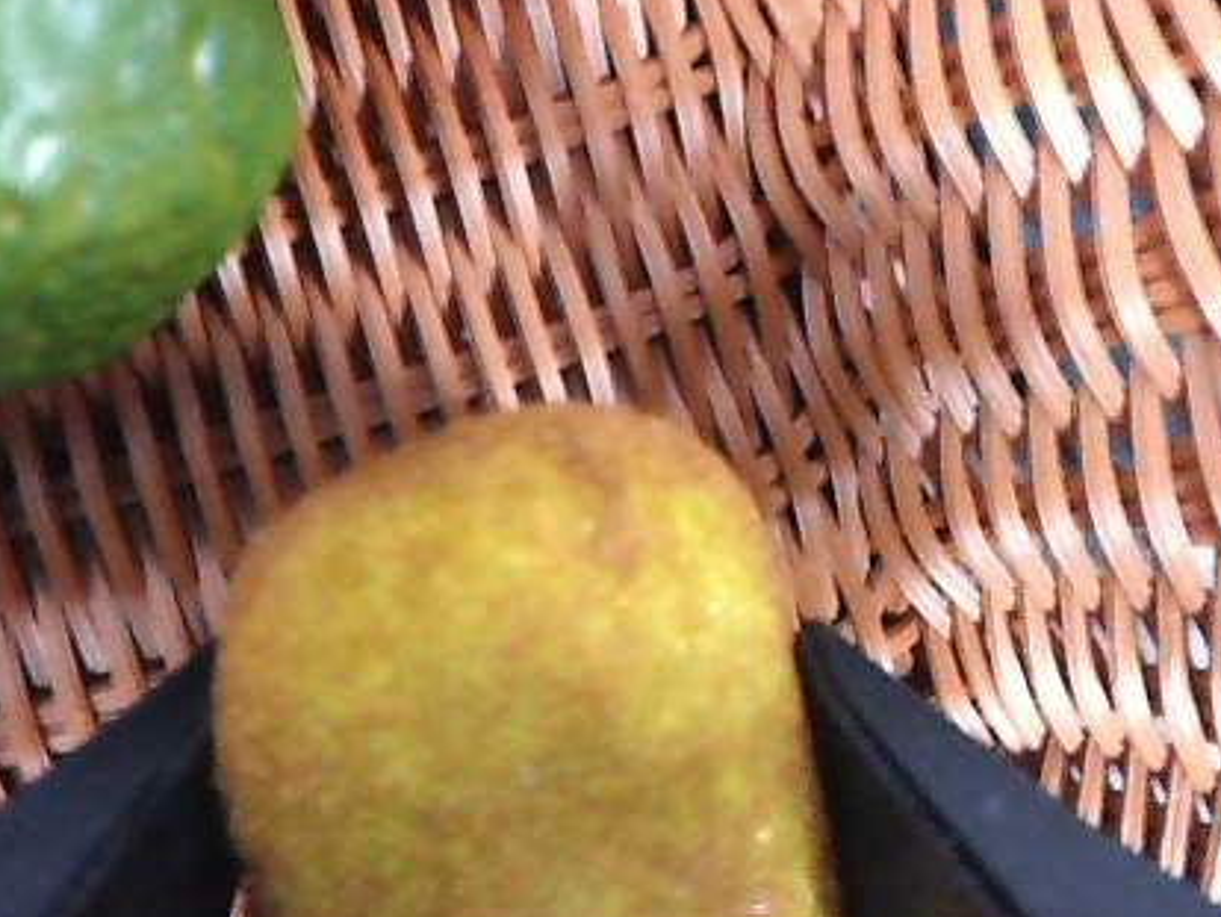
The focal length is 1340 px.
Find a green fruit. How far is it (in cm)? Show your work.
Location: (526, 821)
Endpoints: (224, 790), (800, 712)
Apparent size = sqrt((800 - 224)**2 + (790 - 712)**2) = 581 px
Physical size ~ 4.2 cm
Depth = focal length * physical size / apparent size = 1340 * 4.2 / 581 = 9.7 cm
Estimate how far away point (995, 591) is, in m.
0.135
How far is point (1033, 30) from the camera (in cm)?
11.5
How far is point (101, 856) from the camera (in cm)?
8.6
